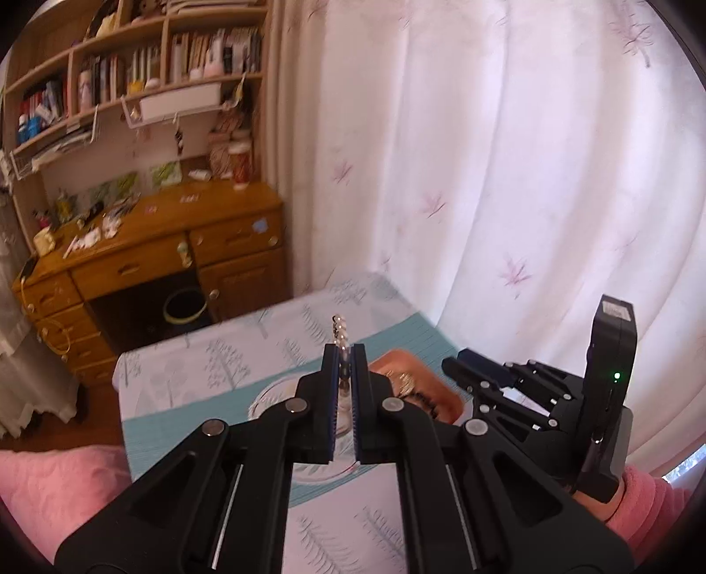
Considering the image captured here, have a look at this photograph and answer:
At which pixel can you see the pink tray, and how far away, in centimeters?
[446, 398], 41.8 centimeters

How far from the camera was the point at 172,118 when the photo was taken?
78.6 cm

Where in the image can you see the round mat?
(265, 400)

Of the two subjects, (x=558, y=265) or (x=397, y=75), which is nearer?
(x=558, y=265)

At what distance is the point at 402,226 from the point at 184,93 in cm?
98.8

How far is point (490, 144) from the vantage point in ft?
1.136

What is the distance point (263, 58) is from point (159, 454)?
4.365 feet

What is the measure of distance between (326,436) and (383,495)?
35.4 centimetres

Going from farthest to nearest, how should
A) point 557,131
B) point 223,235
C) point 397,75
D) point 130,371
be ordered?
point 223,235, point 397,75, point 130,371, point 557,131

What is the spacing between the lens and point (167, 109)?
739 millimetres

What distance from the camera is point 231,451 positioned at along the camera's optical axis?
0.063 meters

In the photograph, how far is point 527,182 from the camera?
12.31 inches

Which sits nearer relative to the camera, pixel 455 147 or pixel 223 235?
pixel 455 147

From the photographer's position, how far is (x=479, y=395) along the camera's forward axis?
0.493 ft

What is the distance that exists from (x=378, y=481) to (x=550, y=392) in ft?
0.963

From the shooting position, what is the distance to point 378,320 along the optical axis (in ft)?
1.937

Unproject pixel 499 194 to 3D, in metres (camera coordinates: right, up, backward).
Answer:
(0.241, 0.135, -0.366)

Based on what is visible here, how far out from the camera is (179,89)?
2.396 ft

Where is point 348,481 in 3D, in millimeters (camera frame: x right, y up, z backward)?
(3, -294, -316)
